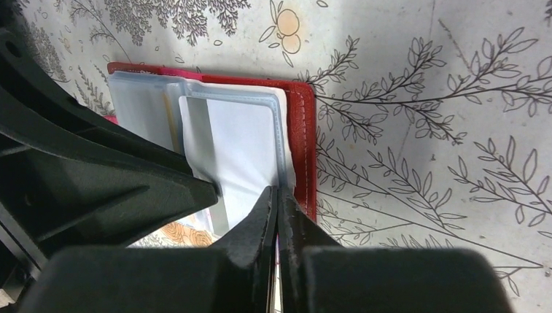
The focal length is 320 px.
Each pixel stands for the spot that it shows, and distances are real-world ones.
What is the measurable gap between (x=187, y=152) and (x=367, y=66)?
10.6cm

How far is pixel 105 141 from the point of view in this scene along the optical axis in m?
0.15

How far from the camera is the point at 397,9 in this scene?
0.311 feet

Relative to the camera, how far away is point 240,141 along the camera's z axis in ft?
0.48

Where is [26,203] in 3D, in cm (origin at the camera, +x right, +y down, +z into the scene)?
(-10.4, 1.9, 13.2)

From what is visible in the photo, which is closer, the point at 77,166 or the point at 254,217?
the point at 254,217

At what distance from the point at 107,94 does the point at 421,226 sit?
0.744 feet

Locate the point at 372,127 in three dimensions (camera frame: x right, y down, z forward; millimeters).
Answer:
(35, -11, 115)

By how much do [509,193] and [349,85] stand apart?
0.201 feet

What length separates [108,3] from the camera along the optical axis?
0.19 metres

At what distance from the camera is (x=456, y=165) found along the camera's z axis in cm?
10.2

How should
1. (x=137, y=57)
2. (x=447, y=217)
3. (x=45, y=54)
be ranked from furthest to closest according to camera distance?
(x=45, y=54) > (x=137, y=57) > (x=447, y=217)

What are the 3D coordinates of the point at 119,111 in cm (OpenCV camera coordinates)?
(-10.0, -2.9, 20.2)

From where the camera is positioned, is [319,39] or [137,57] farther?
[137,57]

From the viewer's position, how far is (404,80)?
102mm

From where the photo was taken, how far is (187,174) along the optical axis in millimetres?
161

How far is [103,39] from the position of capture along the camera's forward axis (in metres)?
0.21

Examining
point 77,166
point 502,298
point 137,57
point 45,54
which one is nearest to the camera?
point 502,298

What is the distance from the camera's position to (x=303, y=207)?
5.81 inches

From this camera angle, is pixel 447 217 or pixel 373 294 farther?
pixel 447 217

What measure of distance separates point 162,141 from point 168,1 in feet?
0.25

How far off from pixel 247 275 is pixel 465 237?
0.10 metres
